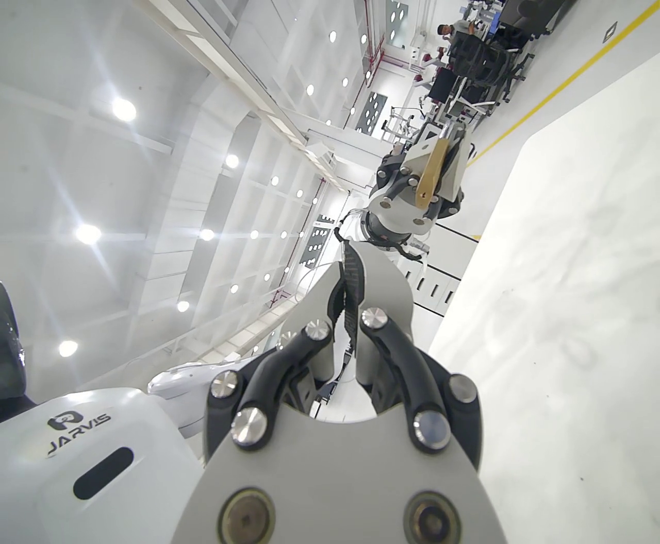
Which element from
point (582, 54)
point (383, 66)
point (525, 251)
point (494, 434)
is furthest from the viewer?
point (383, 66)

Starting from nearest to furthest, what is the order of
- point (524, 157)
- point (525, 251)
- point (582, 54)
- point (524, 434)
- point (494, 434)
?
point (524, 434) → point (494, 434) → point (525, 251) → point (524, 157) → point (582, 54)

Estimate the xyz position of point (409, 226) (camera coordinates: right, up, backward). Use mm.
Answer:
(80, 34, -268)

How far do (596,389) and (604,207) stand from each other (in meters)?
0.213

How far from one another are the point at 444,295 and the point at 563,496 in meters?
2.315

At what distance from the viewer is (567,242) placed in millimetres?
319

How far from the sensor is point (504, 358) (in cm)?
34.9

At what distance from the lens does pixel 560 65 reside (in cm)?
221.0

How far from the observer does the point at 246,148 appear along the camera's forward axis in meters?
4.166

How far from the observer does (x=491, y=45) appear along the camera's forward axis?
333.6 cm

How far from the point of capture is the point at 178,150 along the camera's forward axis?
9.965 ft

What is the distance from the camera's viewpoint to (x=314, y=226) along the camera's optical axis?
6760 mm

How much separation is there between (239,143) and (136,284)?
2.721 metres

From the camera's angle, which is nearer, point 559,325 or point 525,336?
point 559,325

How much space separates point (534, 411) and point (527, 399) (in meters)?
0.019

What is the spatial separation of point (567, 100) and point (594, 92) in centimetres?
38.1

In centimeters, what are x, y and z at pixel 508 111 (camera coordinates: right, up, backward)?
(238.2, 203.4, -332.0)

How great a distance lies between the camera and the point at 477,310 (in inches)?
19.19

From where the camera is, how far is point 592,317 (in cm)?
23.9

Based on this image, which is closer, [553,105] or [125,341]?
[553,105]

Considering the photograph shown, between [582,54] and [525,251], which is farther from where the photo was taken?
[582,54]

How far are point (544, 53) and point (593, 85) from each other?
6.496 ft

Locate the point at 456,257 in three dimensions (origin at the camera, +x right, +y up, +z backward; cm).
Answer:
(112.1, 0.2, -229.8)
